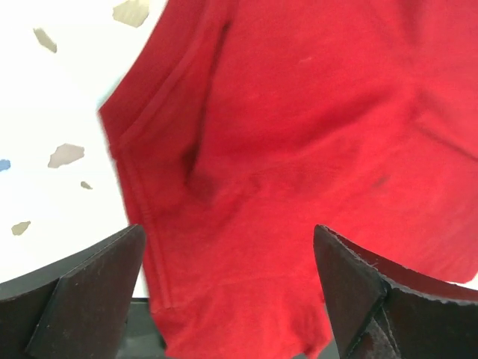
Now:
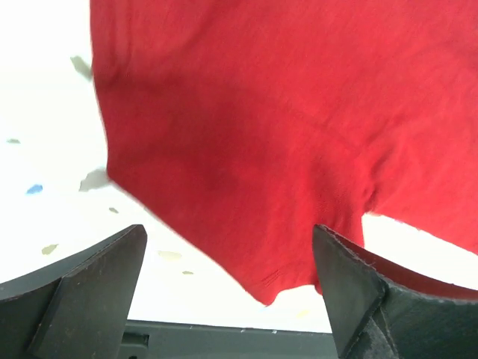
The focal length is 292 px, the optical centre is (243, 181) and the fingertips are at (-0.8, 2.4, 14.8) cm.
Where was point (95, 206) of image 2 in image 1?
[66, 182]
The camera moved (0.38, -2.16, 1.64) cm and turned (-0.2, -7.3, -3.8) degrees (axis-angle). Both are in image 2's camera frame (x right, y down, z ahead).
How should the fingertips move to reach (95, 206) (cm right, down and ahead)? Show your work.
Match in image 1: (66, 182)
Lens distortion: small
Without the rotation = (66, 182) rotated by (0.2, 7.3, 3.8) degrees = (114, 171)
Disparity in y = 171 - 206 = -35 px
Pixels from centre = 171 - 181 = -10 px
Depth = (focal length × move down - pixels from centre × move ahead) / disparity = (292 × (-2.16) - (-10) × 1.64) / (-35) = (-630.72 - (-16.4)) / (-35) = -614.32 / (-35) = 17.6 cm
Right of the camera = (x - centre x) × depth / focal length = (95 - 243) × 17.6 / 292 = -8.9 cm
Down from the camera = (y - centre y) × depth / focal length = (206 - 181) × 17.6 / 292 = 1.5 cm
From the fingertips = (right, down, depth) - fingertips = (-8.9, 1.5, 17.6) - (-0.8, 2.4, 14.8) = (-8.1, -0.9, 2.8) cm
If I closed now, would that point be between the fingertips? no
